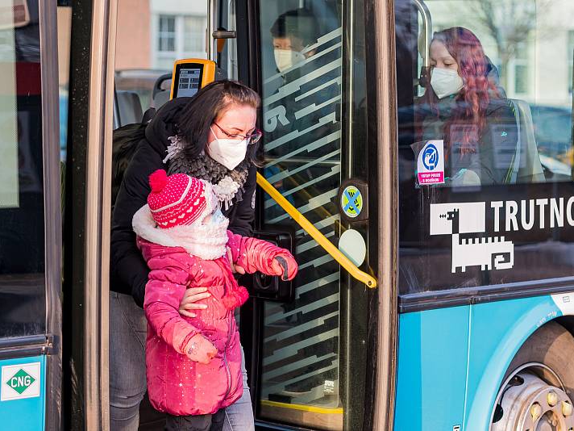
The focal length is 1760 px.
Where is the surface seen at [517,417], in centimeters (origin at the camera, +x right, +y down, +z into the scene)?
(102, 89, 774)

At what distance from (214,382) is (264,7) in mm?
2352

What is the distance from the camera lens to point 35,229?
5197 mm

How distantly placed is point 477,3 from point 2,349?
123 inches

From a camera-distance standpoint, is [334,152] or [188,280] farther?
[334,152]

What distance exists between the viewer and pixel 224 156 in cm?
611

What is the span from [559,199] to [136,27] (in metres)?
39.4

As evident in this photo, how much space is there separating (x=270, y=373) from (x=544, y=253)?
1.32m

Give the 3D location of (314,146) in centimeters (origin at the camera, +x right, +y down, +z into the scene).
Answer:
(11, -28, 725)

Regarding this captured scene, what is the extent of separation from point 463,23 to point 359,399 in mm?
1656

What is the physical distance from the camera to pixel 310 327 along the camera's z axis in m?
7.36

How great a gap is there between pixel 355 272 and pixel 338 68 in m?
0.86

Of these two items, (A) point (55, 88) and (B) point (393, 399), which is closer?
(A) point (55, 88)

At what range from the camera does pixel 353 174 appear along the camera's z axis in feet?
22.4

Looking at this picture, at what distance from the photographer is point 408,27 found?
689cm

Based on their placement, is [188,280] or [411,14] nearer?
[188,280]

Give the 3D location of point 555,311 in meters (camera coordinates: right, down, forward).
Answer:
(1.20, 0.43, 7.86)

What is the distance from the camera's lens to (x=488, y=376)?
7442 millimetres

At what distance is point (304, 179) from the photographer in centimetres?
732

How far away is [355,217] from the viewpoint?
6.80 meters

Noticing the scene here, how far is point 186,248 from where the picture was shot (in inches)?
229
